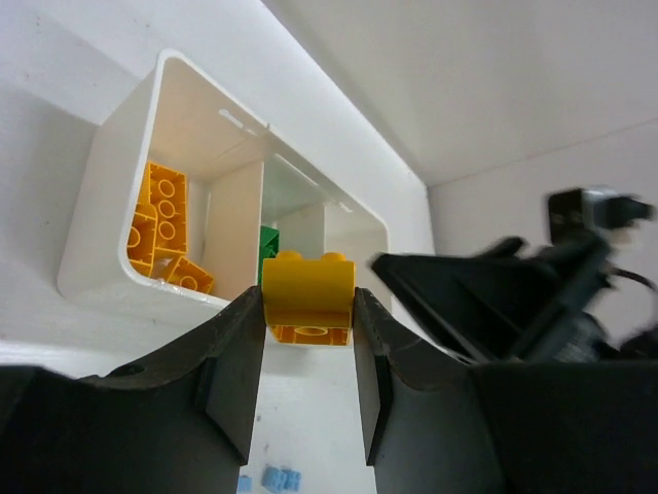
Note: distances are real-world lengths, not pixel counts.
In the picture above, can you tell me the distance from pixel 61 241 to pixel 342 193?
0.224 metres

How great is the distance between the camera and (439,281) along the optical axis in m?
0.226

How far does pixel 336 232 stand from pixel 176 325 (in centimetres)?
20.5

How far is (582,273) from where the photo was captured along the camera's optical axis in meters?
0.225

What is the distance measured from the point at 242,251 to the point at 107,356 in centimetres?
11.1

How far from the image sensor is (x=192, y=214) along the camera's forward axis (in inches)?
12.91

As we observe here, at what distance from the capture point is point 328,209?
39.8 centimetres

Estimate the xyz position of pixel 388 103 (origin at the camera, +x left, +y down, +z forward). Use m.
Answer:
(-0.102, -0.268, 0.721)

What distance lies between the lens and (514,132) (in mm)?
800

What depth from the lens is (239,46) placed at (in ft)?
1.445

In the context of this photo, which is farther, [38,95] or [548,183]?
[548,183]

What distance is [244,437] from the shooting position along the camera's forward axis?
0.348 feet

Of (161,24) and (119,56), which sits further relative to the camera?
(161,24)

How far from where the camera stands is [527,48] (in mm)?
608

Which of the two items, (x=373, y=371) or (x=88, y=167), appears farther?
(x=88, y=167)

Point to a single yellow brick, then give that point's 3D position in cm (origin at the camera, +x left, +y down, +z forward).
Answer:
(306,286), at (0.8, 1.2, 13.8)

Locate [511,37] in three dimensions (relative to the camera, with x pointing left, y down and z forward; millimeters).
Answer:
(-267, -319, 589)

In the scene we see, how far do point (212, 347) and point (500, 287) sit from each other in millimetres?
185
